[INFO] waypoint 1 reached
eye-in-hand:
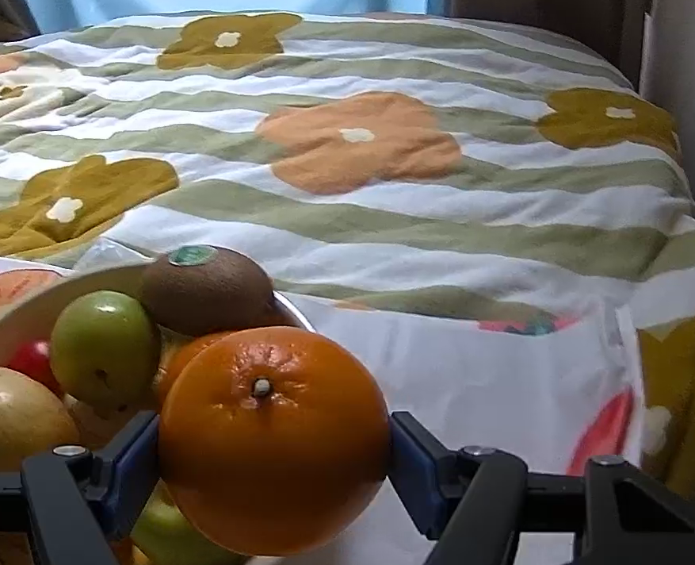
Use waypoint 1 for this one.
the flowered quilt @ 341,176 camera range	29.2 inches
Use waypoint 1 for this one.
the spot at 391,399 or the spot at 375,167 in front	the spot at 391,399
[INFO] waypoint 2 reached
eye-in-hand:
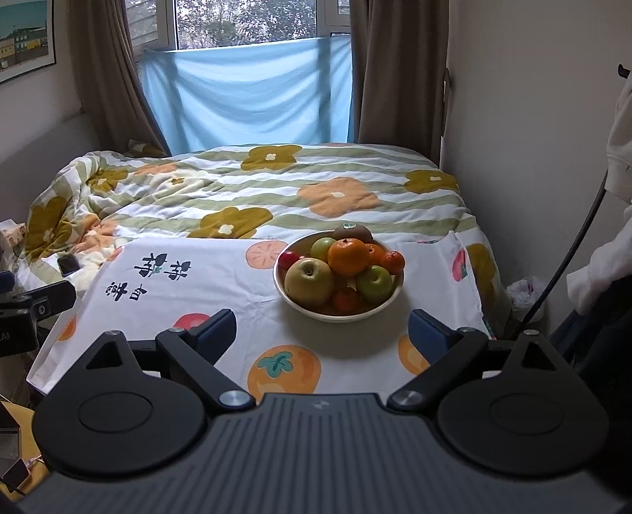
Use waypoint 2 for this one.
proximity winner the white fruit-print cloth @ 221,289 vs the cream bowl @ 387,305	the cream bowl
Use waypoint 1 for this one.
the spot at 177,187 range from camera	28.4 inches
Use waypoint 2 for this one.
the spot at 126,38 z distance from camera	44.0 inches
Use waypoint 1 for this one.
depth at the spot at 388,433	5.0 inches
